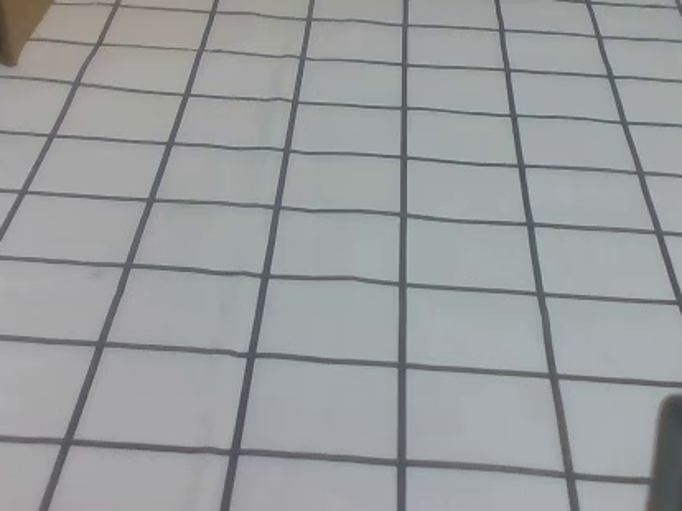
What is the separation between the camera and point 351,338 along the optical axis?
31.8 cm

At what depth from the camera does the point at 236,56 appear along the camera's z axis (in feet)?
1.50

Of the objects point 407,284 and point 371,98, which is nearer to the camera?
point 407,284

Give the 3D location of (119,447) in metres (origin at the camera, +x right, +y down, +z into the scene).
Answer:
(-0.063, 0.054, 0.281)

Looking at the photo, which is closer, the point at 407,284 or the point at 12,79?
the point at 407,284

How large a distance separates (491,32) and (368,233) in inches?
6.76

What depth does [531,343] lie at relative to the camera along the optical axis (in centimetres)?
31.9

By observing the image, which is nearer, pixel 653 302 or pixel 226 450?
pixel 226 450

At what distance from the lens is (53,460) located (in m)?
0.28

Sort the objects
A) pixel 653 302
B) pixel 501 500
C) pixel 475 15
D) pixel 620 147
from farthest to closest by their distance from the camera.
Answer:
pixel 475 15 > pixel 620 147 > pixel 653 302 > pixel 501 500

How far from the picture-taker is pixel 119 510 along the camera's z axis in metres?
0.27

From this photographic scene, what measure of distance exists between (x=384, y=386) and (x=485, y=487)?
4.6 centimetres

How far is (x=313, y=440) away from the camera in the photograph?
285mm

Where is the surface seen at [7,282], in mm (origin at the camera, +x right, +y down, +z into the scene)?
(-111, 9, 333)

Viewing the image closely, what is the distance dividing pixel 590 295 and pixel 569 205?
52 mm

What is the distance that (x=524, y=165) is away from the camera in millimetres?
398

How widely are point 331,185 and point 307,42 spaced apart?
0.12 m

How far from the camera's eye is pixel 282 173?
388mm

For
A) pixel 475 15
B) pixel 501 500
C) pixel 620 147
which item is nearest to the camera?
pixel 501 500

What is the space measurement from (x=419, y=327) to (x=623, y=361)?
0.07 metres

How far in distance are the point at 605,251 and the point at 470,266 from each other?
0.05 meters

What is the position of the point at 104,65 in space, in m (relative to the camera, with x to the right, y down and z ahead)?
(-0.105, -0.085, 0.447)

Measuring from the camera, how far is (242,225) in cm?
36.2
